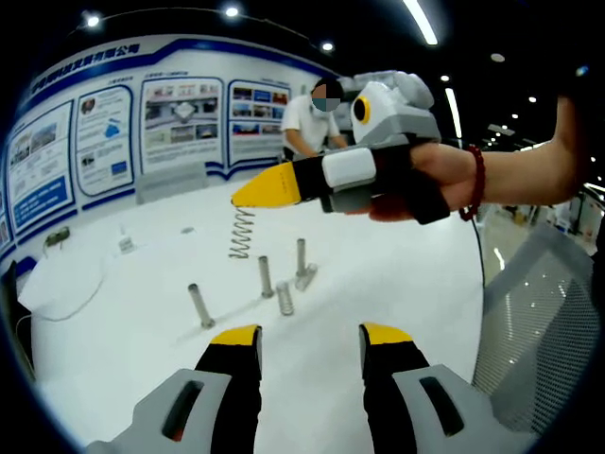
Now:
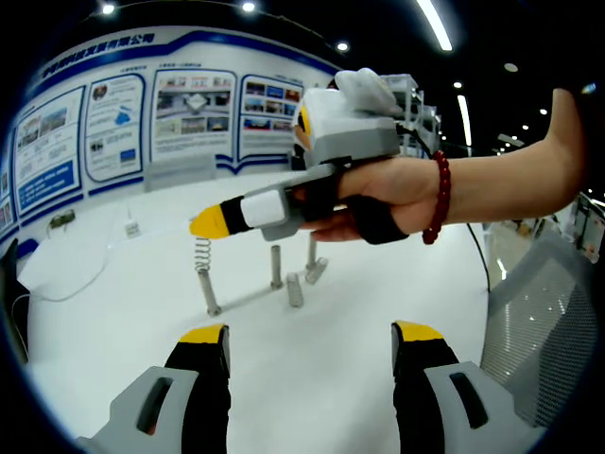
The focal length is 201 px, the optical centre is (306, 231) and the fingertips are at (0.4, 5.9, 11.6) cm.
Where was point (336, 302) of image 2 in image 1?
[327, 307]
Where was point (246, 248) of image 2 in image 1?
[232, 263]
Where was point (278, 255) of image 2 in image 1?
[266, 266]
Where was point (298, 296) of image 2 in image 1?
[288, 305]
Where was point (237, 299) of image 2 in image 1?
[230, 310]
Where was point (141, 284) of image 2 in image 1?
[138, 300]
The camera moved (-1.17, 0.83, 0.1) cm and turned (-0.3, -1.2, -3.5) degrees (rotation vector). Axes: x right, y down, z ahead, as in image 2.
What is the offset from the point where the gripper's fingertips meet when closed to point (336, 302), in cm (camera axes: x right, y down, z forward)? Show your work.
In image 1: (327, 307)
Lens distortion: small
Without the rotation = (327, 307) rotated by (0.3, 1.2, 3.5) degrees = (327, 307)
Parallax in x = 327 - 336 = -9 px, too small to triangulate
Estimated depth ≈ 23.3 cm
Right of the camera ≈ 3.6 cm
Down from the camera ≈ 8.6 cm
Offset = (right, down, depth) - fingertips = (3.6, 8.6, 23.3) - (0.4, 5.9, 11.6) = (3.2, 2.7, 11.7) cm
Between the fingers? no
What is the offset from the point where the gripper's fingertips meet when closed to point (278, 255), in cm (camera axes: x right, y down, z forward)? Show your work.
In image 1: (266, 266)
Lens distortion: small
Without the rotation = (266, 266) rotated by (0.3, 1.2, 3.5) degrees = (268, 262)
Parallax in x = 268 - 278 = -10 px
Pixels from centre = 268 - 306 = -38 px
Depth = (focal length * move right - pixels from centre * move ahead) / parallax = (201 * (-1.17) - (-38) * 0.1) / (-10) = (-235.17 - (-3.8)) / (-10) = -231.37 / (-10) = 23.1 cm
Right of the camera = (x - centre x) * depth / focal length = (278 - 306) * 23.1 / 201 = -3.2 cm
Down from the camera = (y - centre y) * depth / focal length = (255 - 231) * 23.1 / 201 = 2.8 cm
Offset = (right, down, depth) - fingertips = (-3.2, 2.8, 23.1) - (0.4, 5.9, 11.6) = (-3.6, -3.1, 11.5) cm
Between the fingers? no
